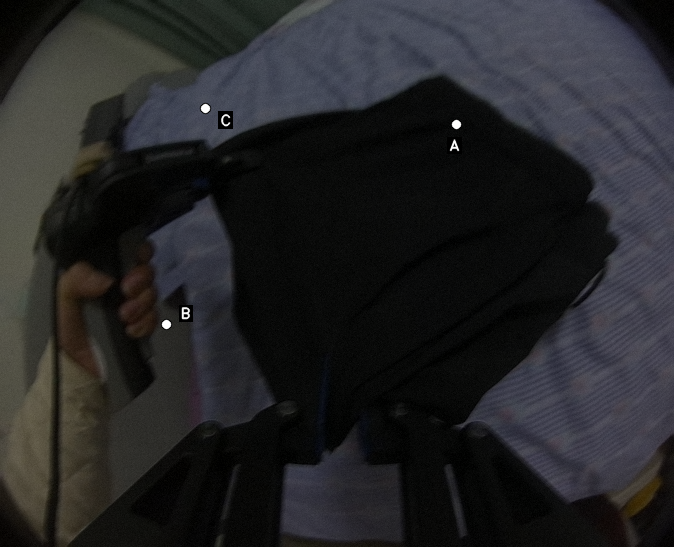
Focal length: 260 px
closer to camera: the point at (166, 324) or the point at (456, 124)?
the point at (456, 124)
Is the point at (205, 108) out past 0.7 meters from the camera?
no
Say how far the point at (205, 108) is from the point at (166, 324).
0.448 meters
